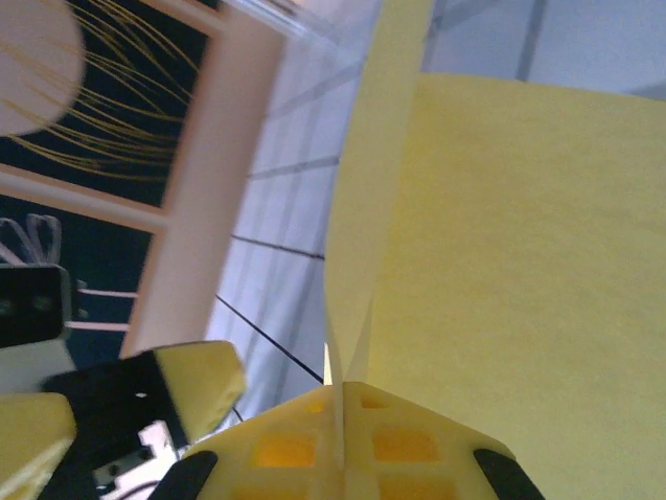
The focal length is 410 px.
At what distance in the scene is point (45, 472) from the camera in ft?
0.445

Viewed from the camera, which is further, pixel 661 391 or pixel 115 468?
pixel 115 468

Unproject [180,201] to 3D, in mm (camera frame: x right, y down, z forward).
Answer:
(-260, -83, 703)

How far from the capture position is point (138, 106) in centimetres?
66.5

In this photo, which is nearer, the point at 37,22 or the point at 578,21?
the point at 578,21

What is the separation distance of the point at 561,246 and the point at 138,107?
67.8 cm

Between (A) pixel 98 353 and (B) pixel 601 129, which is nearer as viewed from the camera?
(B) pixel 601 129

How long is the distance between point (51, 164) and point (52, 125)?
5.9 centimetres

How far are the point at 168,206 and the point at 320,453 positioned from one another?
27.50 inches

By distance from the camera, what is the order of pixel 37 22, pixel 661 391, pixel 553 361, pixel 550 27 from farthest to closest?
pixel 37 22 > pixel 550 27 > pixel 553 361 > pixel 661 391

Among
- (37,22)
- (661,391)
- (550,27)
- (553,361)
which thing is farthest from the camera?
(37,22)

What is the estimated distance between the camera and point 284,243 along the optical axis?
1.594 feet

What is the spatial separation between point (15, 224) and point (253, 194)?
1.153ft

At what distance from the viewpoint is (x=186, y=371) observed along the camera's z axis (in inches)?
9.04

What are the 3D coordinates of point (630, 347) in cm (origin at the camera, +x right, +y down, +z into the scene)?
(11.7, 3.8, 16.0)

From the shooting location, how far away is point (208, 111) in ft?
2.338

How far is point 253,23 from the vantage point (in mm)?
733

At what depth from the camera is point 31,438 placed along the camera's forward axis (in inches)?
5.07

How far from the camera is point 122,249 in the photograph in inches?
26.37

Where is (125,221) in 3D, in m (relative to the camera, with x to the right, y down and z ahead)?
(-0.338, -0.047, 0.669)

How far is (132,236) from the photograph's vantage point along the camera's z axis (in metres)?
0.675

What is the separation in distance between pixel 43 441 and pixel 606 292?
21.5 centimetres

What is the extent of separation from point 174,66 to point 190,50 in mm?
40
